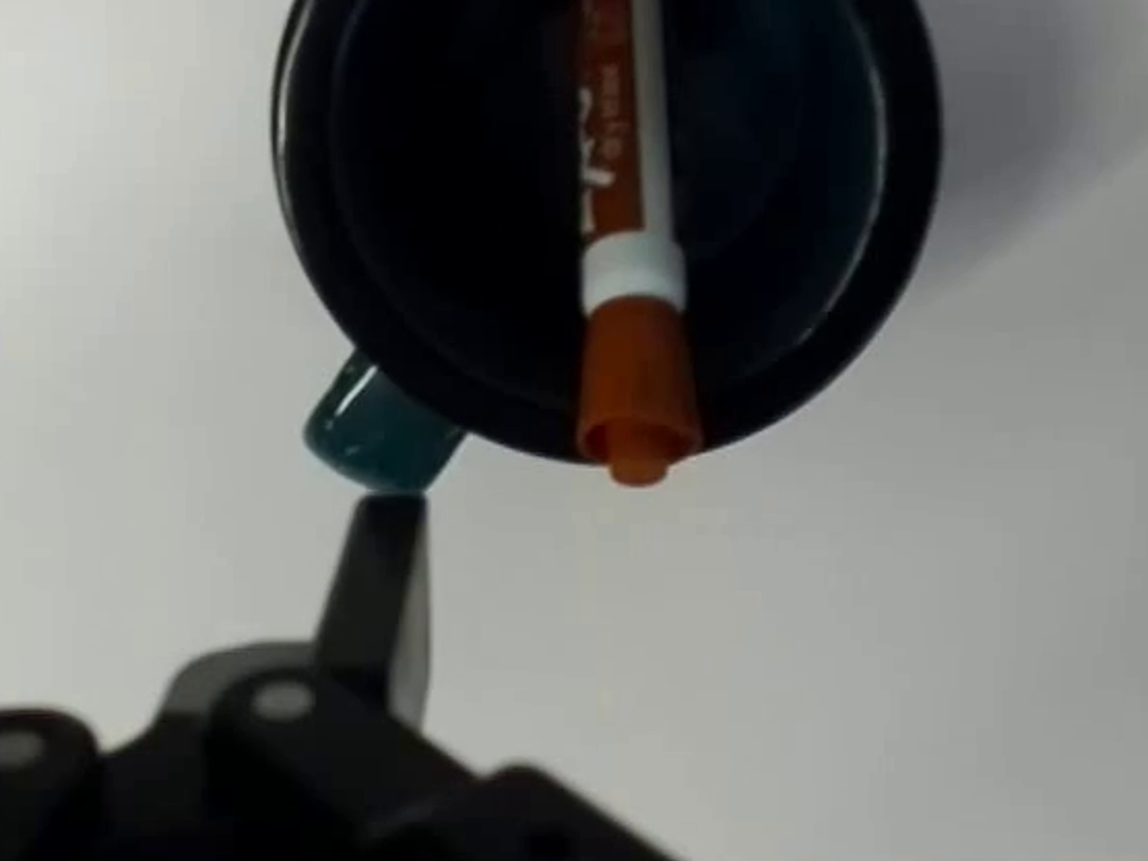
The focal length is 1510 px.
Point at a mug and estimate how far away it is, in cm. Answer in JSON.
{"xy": [424, 69], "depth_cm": 27.3}
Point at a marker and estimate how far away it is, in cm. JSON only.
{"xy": [636, 389], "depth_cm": 23.0}
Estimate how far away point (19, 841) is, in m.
0.098
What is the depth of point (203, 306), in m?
0.343
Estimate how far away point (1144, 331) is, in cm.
33.3
